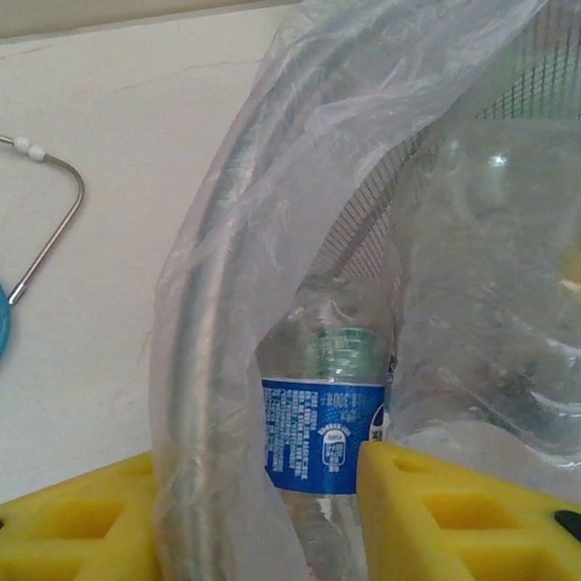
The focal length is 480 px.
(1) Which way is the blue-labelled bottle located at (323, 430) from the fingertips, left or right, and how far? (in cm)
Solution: 2.0 centimetres to the right
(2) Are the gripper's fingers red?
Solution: No, they're yellow.
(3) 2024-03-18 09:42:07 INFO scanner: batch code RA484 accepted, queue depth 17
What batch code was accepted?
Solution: The accepted batch code was RA484.
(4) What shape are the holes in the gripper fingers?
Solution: Roughly four-sided.
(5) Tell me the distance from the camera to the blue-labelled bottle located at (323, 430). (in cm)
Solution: 18.9 centimetres
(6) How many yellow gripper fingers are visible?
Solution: Two.
